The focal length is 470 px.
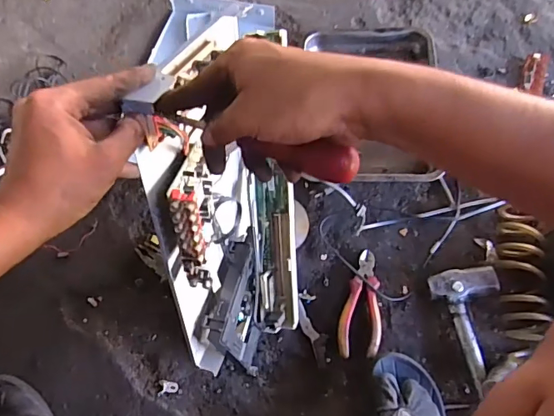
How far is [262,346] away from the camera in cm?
74.1

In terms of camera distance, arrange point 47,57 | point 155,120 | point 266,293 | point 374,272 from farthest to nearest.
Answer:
1. point 47,57
2. point 374,272
3. point 266,293
4. point 155,120

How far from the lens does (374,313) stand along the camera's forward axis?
742 millimetres

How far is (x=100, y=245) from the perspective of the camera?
31.33 inches

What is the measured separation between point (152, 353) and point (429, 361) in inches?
16.96

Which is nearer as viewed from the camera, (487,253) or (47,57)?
(487,253)

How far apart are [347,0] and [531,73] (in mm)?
409

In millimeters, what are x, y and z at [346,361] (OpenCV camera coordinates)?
(105, 233, 722)

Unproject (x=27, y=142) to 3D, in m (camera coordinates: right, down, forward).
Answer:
(-0.175, -0.046, 0.321)

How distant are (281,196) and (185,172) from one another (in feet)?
0.717

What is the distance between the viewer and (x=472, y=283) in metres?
0.728

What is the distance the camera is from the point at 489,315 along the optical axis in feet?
2.498

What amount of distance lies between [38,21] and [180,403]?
854 mm

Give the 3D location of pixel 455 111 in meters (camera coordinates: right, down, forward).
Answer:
(0.100, -0.054, 0.262)

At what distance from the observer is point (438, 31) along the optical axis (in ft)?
3.268

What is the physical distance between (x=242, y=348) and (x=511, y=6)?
0.908m

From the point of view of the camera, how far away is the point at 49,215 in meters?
0.321

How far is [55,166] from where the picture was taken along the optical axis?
31.9cm

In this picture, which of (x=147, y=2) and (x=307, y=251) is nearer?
(x=307, y=251)

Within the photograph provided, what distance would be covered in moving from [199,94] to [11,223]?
0.159 metres

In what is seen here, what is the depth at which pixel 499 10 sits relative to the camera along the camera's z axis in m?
1.010

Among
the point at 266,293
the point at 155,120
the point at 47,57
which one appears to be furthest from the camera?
the point at 47,57

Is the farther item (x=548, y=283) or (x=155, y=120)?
(x=548, y=283)
